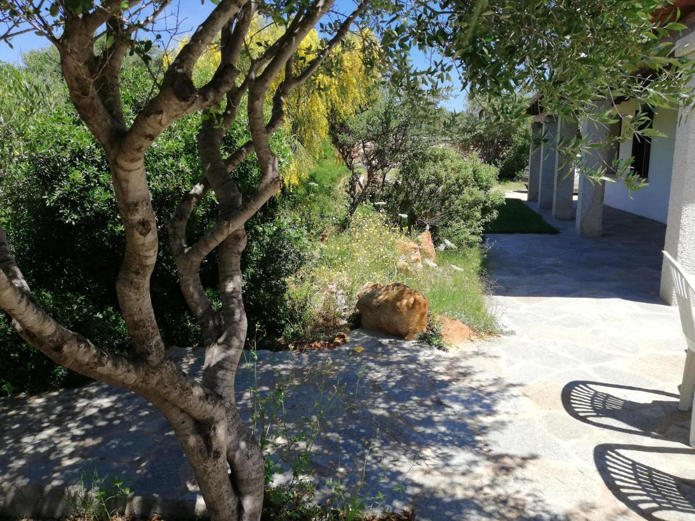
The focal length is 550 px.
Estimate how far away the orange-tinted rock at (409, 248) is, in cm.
873.4
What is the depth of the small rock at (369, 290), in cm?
677.0
